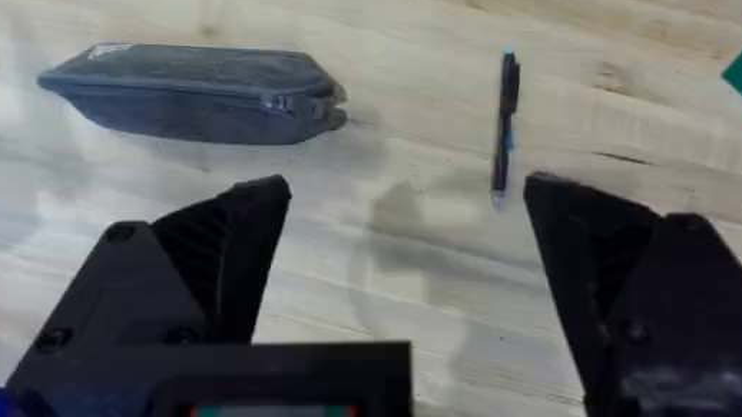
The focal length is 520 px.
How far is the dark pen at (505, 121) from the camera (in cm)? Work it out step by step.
Physical size ≈ 14.5 cm
Opposite edges: (498, 208), (512, 53)
Size in the image = √((512 − 498)² + (208 − 53)²) = 156 px
Distance from the camera = focal length × physical size ÷ size in the image = 520 × 14.5 ÷ 156 = 48.3 cm
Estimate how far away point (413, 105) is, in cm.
48.9
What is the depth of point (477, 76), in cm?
49.0
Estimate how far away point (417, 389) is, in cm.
47.3
